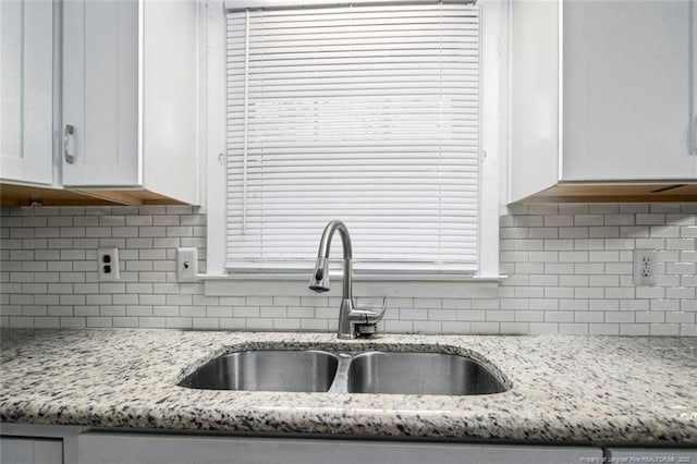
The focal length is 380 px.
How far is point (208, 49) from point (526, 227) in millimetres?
1335

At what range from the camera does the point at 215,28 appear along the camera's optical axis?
1.40m

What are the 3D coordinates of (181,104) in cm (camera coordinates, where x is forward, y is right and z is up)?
(128, -57, 44)

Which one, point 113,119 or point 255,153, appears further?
point 255,153

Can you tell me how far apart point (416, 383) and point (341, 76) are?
110 cm

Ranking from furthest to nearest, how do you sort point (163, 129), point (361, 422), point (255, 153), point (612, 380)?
1. point (255, 153)
2. point (163, 129)
3. point (612, 380)
4. point (361, 422)

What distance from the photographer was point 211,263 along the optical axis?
54.9 inches

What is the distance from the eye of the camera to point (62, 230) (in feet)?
4.67

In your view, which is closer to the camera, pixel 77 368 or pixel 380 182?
pixel 77 368

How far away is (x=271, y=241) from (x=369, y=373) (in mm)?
578

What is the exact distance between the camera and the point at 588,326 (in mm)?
1321

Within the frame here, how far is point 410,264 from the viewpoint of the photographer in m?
1.36

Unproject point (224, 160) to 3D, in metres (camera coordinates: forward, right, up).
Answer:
(1.41, -0.46, 0.27)

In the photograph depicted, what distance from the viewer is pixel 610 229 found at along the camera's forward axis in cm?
132

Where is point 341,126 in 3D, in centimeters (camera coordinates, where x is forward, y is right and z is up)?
(137, -3, 38)

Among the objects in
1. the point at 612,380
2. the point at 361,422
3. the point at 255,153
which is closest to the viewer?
the point at 361,422

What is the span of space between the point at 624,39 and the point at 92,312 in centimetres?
191

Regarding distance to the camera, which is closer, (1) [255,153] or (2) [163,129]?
(2) [163,129]

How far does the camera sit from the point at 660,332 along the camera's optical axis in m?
1.31

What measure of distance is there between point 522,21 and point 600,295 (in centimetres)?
98

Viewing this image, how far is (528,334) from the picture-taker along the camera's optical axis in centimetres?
133

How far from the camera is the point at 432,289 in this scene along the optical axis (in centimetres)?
134

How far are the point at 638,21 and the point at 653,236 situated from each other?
73 centimetres
